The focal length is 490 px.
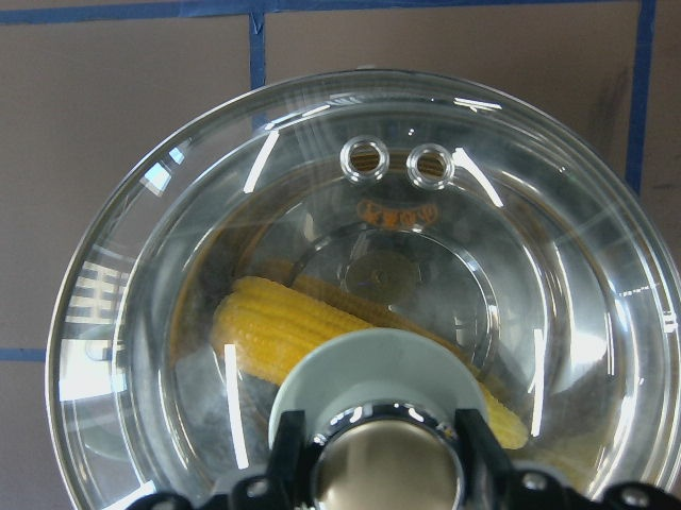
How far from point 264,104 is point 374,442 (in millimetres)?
135

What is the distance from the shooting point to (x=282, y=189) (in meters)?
0.226

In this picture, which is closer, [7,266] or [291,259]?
[291,259]

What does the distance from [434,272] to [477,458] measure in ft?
0.471

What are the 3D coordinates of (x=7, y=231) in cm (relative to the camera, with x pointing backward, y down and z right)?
(-35.3, -1.5, -24.5)

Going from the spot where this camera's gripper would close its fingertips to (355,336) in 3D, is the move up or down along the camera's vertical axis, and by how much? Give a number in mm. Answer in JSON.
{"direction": "up", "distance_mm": 32}

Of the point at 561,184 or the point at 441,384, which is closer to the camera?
the point at 441,384

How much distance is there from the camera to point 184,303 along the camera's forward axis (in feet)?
0.752

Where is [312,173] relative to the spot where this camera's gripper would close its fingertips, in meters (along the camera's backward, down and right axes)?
(-0.063, -0.095, -0.026)

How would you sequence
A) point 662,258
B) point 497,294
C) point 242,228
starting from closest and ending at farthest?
point 662,258
point 242,228
point 497,294

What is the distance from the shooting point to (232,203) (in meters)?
0.218

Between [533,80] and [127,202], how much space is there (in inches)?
9.92

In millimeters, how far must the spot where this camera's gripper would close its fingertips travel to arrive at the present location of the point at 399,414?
29

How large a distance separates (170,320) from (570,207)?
0.181 metres

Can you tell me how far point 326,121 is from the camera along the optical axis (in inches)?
7.99

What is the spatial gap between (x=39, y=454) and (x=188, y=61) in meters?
0.318

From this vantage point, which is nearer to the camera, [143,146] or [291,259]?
[291,259]

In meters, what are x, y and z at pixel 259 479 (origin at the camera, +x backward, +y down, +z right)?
(-0.112, 0.052, -0.020)

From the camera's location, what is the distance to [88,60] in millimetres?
330

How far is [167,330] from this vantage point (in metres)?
0.226

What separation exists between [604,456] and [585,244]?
3.70 inches

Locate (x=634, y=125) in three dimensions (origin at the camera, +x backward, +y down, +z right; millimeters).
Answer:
(-310, -80, 182)

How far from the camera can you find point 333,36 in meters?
0.317

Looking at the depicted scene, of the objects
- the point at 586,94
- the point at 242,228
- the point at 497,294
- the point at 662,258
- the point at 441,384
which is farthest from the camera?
the point at 586,94

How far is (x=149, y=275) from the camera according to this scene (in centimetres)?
21.2

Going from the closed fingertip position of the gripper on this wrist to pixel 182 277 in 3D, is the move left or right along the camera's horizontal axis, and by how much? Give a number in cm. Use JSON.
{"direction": "left", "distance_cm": 8.5}

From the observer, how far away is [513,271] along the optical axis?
0.247 meters
